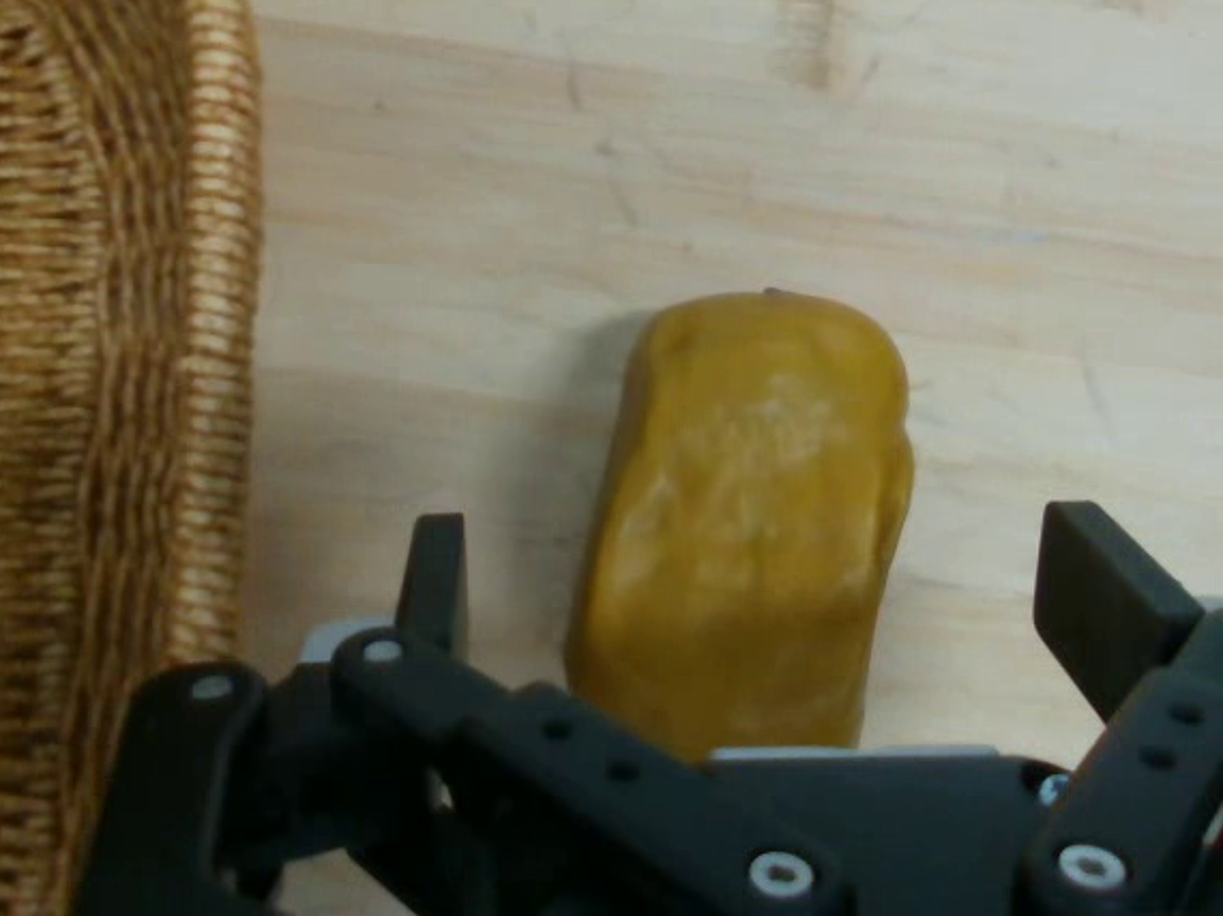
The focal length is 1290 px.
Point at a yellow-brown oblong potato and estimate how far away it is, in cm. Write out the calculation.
Pixel: (752, 509)
Edges: (602, 495), (891, 559)
Size in the image = √((891 − 602)² + (559 − 495)²) = 296 px
True size ≈ 4.8 cm
Distance from the camera = focal length × true size ÷ size in the image = 1290 × 4.8 ÷ 296 = 20.9 cm
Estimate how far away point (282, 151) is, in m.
0.271
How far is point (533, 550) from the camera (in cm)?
25.8
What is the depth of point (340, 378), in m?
0.264
